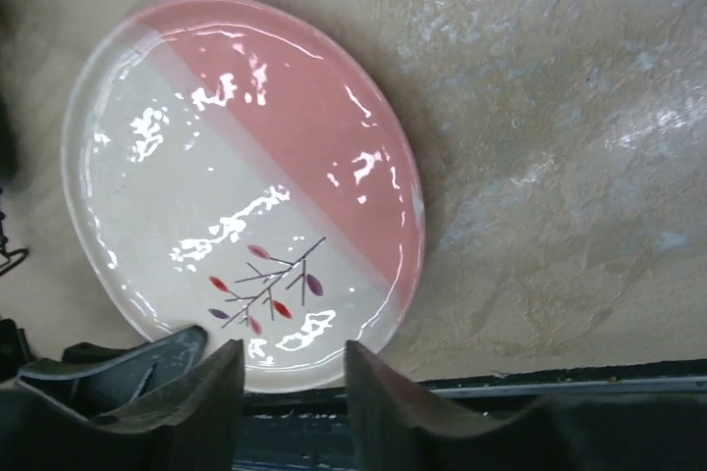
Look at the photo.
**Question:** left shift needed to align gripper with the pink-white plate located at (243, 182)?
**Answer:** Yes

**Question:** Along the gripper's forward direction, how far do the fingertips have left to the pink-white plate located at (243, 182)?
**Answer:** 3.8 inches

